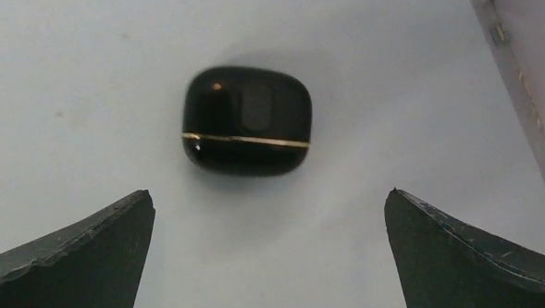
Not the pixel distance, the real one: how far is pixel column 24, row 140 from pixel column 160, row 209? Tell me briefly. -> About 5.9 cm apart.
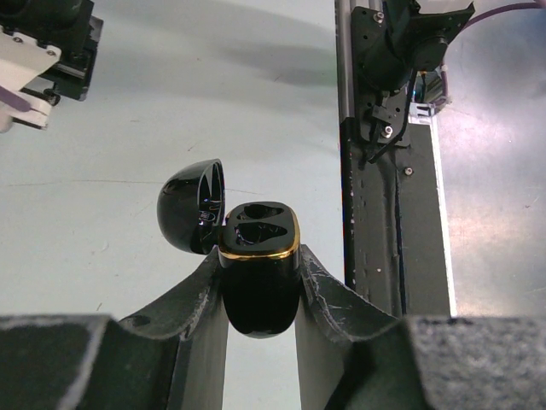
Not the pixel distance, the real one: how far is pixel column 48, row 244 from pixel column 236, row 194? Tell me briefly. -> About 18.3 cm apart.
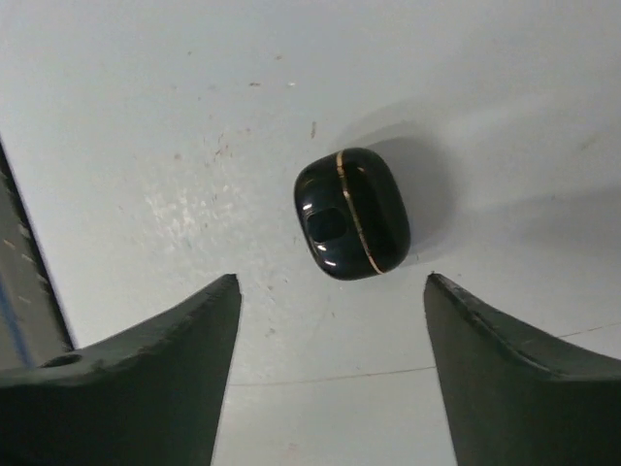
Not the pixel distance, the real one: how far is pixel column 449, row 244 from pixel column 158, row 428? Tell me briefly. -> About 12.9 cm apart.
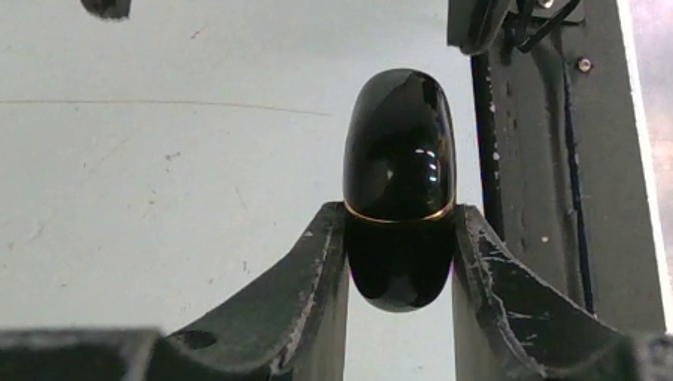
Not the pixel distance, the real one: how far is pixel column 569, row 217 from pixel column 272, row 253? Tell me briefly. -> About 19.3 cm apart.
